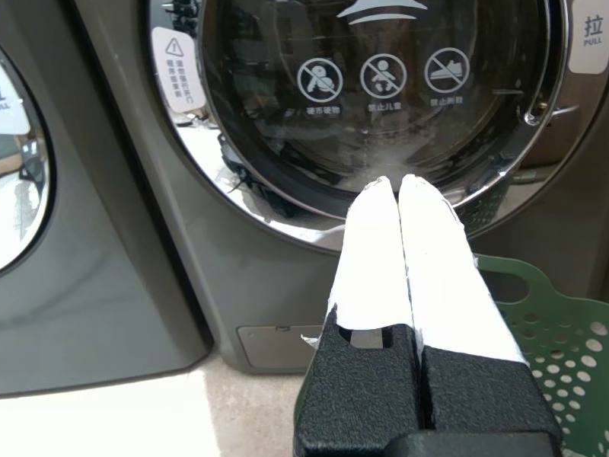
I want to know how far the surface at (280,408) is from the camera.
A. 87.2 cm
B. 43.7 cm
A. 87.2 cm
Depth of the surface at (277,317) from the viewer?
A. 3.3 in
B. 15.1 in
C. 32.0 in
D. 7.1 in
C. 32.0 in
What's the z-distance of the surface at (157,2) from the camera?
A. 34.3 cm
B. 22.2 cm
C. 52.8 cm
C. 52.8 cm
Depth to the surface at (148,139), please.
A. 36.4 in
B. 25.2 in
B. 25.2 in
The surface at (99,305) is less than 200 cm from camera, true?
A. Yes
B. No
A. Yes
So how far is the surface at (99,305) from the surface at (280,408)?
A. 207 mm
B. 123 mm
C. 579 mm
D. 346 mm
D. 346 mm
